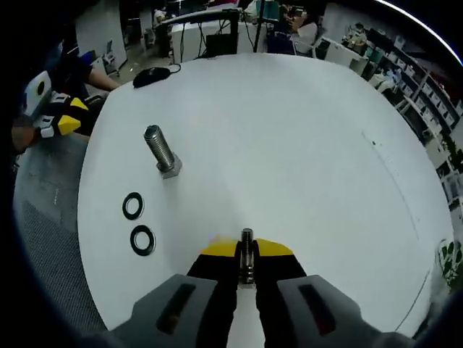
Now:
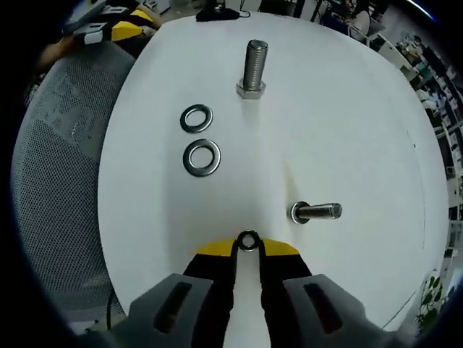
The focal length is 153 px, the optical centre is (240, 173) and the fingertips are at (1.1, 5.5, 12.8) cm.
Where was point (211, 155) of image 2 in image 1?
[148, 238]
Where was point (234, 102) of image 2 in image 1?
[158, 183]
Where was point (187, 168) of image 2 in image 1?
[135, 250]
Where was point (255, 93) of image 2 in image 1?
[173, 172]
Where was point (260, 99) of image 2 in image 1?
[179, 174]
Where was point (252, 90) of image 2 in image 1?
[169, 170]
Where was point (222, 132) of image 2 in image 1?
[153, 214]
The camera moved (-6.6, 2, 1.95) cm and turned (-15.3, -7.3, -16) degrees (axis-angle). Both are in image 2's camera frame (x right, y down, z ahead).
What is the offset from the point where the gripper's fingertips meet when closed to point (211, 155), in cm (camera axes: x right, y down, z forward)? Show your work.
Same point in image 1: (148, 238)
Lens distortion: too large to triangulate
Depth by eye ≈ 13.9 cm
Right of the camera = (x - centre x) * depth / focal length = (211 - 240) * 13.9 / 153 = -2.6 cm
Down from the camera = (y - centre y) * depth / focal length = (155 - 173) * 13.9 / 153 = -1.6 cm
From the fingertips = (right, down, depth) - fingertips = (-2.6, -1.6, 13.9) - (1.1, 5.5, 12.8) = (-3.7, -7.1, 1.1) cm
Would closing now pinch that exact spot? no
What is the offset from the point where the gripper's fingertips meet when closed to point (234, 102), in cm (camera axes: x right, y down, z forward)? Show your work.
Same point in image 1: (158, 183)
Lens distortion: too large to triangulate
Depth by eye ≈ 15.7 cm
Right of the camera ≈ -0.7 cm
Down from the camera ≈ -7.8 cm
From the fingertips = (right, down, depth) - fingertips = (-0.7, -7.8, 15.7) - (1.1, 5.5, 12.8) = (-1.8, -13.3, 2.9) cm
Would closing now pinch that exact spot? no
